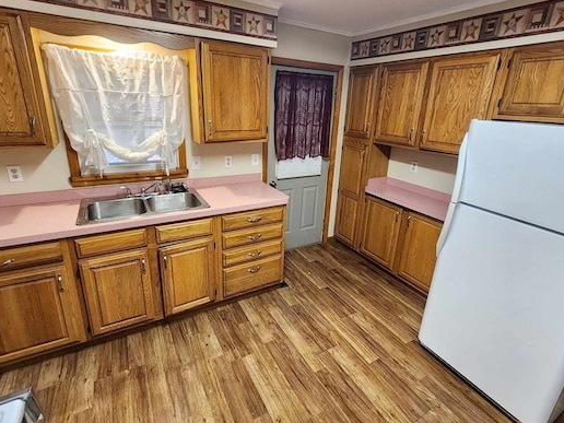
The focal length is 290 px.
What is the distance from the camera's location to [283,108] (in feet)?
9.43

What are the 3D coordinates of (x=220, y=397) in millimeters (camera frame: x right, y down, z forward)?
(-362, 1091, 1788)

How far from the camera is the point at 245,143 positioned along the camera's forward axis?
2727 millimetres

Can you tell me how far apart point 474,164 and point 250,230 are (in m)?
1.61

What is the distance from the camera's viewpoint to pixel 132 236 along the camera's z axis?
194 centimetres

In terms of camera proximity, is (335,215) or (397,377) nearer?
(397,377)

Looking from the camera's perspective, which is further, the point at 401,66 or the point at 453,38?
the point at 401,66

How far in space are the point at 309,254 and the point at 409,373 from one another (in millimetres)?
1656

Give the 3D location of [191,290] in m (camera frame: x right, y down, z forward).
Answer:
(-0.69, 0.60, 2.28)

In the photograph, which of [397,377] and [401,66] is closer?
[397,377]

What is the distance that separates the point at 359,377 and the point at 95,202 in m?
2.19

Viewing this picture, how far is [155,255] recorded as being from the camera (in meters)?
2.06

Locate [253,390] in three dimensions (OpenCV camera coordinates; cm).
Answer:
(-17, 108, 183)

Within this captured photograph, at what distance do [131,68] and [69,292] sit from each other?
154 centimetres

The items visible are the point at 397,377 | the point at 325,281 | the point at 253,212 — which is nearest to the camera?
the point at 397,377

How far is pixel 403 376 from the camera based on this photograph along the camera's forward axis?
1.95 m

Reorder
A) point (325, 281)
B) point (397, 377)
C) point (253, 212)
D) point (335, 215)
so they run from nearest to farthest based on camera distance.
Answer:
point (397, 377), point (253, 212), point (325, 281), point (335, 215)

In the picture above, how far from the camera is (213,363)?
2.00 m

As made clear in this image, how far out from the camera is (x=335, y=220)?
369 cm

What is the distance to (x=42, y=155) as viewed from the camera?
202 centimetres

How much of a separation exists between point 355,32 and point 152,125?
7.25 ft

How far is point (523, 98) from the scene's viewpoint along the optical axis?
6.06 feet

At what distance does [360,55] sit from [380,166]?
1.18 meters
